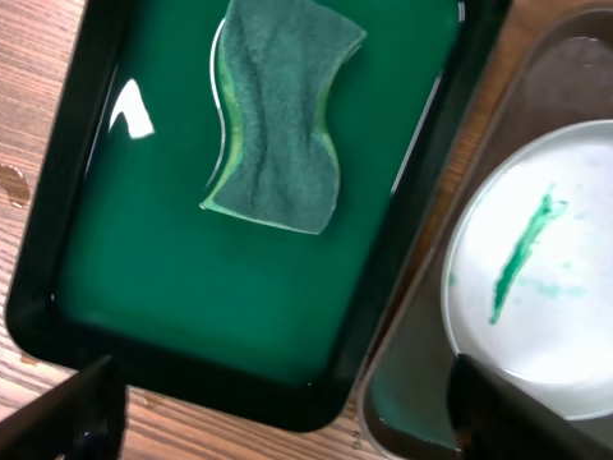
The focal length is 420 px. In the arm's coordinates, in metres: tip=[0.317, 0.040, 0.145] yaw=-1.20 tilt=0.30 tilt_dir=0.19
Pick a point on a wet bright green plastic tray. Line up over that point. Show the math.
Wet bright green plastic tray: pixel (231, 306)
Going straight down, the gripper lands at: (271, 246)
Error right in the image ≈ -0.024 m
Error up in the image ≈ -0.038 m
Image right, in the arm's axes = (cos(yaw), sin(yaw)) = (cos(-1.20), sin(-1.20)) = (0.362, -0.932)
Image up, in the arm's axes = (-sin(yaw), cos(yaw)) = (0.932, 0.362)
Move = error right · image right + error up · image up = -0.024 · (0.362, -0.932) + (-0.038) · (0.932, 0.362) = (-0.044, 0.009) m
Target = tip + move = (0.317, 0.040) + (-0.044, 0.009) = (0.273, 0.049) m
Length of the move = √((-0.044)² + 0.009²) = 0.045 m
Lined up already (within 0.02 m)? 0.045 ≥ 0.02, so no
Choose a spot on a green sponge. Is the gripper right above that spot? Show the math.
Green sponge: pixel (289, 40)
Going straight down, the gripper lands at: (271, 246)
Error right in the image ≈ 0.007 m
Error up in the image ≈ 0.108 m
Image right, in the arm's axes = (cos(yaw), sin(yaw)) = (cos(-1.20), sin(-1.20)) = (0.362, -0.932)
Image up, in the arm's axes = (-sin(yaw), cos(yaw)) = (0.932, 0.362)
Move = error right · image right + error up · image up = 0.007 · (0.362, -0.932) + 0.108 · (0.932, 0.362) = (0.103, 0.033) m
Target = tip + move = (0.317, 0.040) + (0.103, 0.033) = (0.420, 0.073) m
Length of the move = √(0.103² + 0.033²) = 0.108 m
Lined up (within 0.02 m)? 0.108 ≥ 0.02, so no
